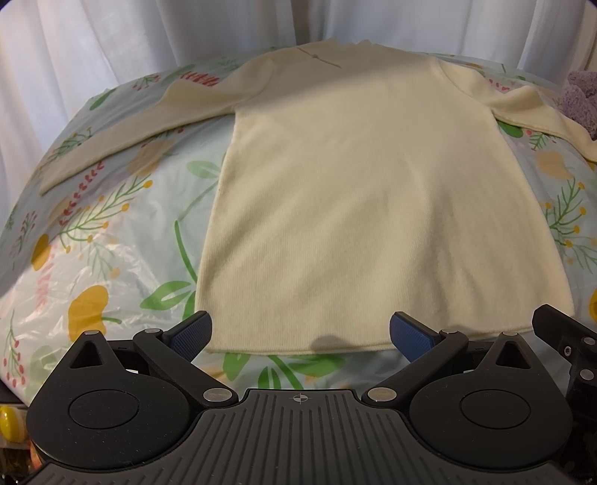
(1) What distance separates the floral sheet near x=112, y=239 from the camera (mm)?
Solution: 289mm.
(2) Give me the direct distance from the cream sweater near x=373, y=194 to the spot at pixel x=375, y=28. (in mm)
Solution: 480mm.
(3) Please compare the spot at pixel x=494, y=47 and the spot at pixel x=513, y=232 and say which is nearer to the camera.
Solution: The spot at pixel x=513, y=232.
